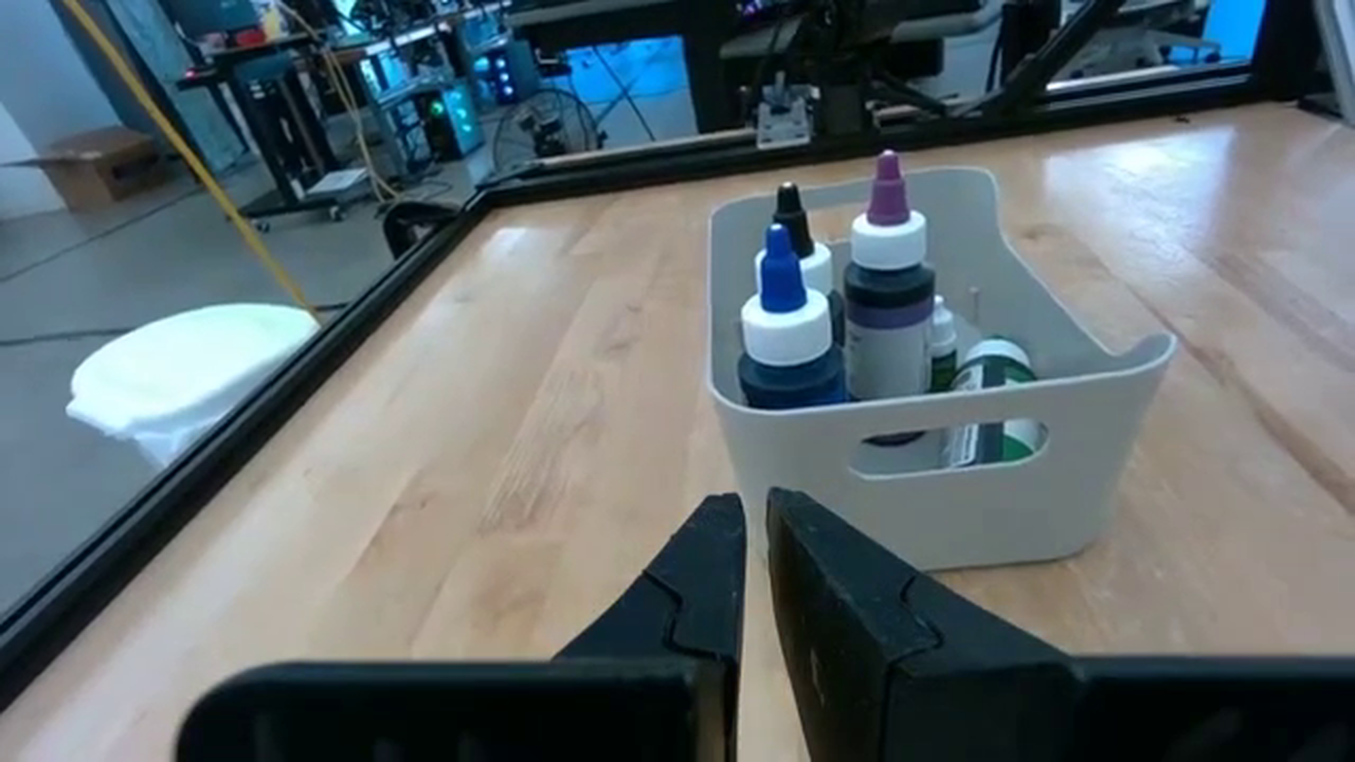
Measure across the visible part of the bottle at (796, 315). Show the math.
Real size ≈ 2.7 cm
Endpoints: (742, 322), (828, 311)
Size in the image = sqrt((828 - 742)^2 + (322 - 311)^2) = 87 px
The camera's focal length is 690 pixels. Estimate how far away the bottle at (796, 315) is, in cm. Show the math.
Depth = focal length * real size / size in the image = 690 * 2.7 / 87 = 21.4 cm
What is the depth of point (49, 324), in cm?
328.8
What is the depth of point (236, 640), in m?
0.273
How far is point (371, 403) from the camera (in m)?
0.417
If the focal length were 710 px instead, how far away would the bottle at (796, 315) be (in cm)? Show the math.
Depth = focal length * real size / size in the image = 710 * 2.7 / 87 = 22.0 cm
